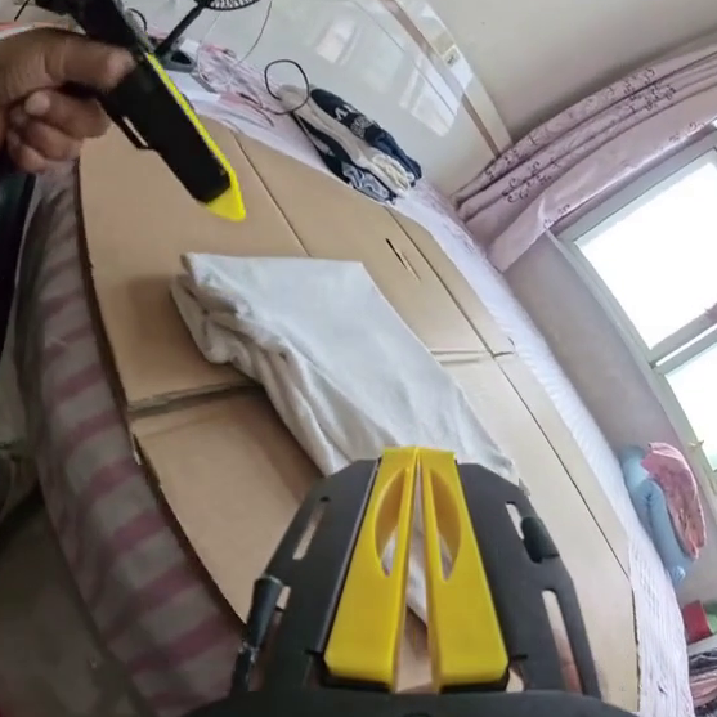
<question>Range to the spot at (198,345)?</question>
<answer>1.0 ft</answer>
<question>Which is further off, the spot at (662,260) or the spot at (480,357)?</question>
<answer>The spot at (662,260)</answer>
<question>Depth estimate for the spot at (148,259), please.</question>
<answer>1.1 ft</answer>
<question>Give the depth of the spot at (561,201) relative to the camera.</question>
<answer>7.3 ft</answer>
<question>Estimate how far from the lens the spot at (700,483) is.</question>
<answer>5.8 ft</answer>
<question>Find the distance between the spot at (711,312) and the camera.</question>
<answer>6.4 ft</answer>
